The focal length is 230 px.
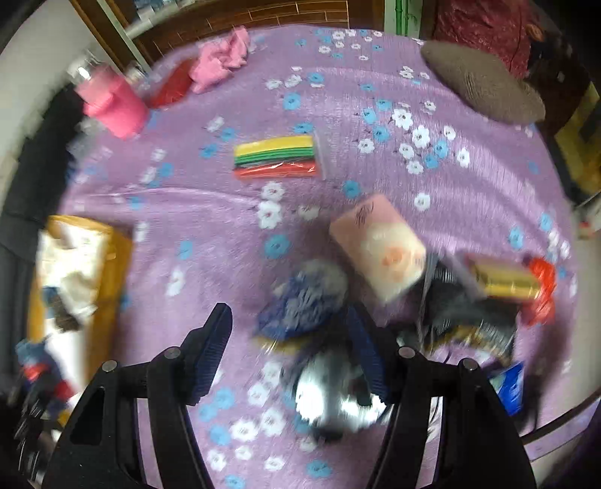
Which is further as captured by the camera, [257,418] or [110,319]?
[110,319]

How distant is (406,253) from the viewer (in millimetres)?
153

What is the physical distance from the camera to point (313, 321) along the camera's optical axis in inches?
6.49

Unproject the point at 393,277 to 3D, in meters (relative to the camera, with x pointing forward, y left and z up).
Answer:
(0.152, -0.075, -0.021)

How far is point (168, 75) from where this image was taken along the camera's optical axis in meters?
0.35

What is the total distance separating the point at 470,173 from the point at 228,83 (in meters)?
0.35

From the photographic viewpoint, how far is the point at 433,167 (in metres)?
0.19

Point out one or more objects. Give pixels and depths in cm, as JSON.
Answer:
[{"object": "purple flowered cloth", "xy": [338, 112], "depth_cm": 22.9}, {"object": "blurred blue-and-white packet", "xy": [304, 301], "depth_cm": 16.8}]

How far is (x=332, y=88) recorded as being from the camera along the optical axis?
9.57 inches

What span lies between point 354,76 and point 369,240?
250 millimetres

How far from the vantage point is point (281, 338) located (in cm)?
17.0

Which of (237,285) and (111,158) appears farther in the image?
(111,158)

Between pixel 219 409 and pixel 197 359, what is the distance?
13.7 cm

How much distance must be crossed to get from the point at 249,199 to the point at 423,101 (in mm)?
258

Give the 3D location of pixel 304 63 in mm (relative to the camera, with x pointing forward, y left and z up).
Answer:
(273, -25, 281)

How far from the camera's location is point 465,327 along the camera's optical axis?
127 mm

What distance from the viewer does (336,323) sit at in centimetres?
16.7

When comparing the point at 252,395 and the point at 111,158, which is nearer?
the point at 252,395
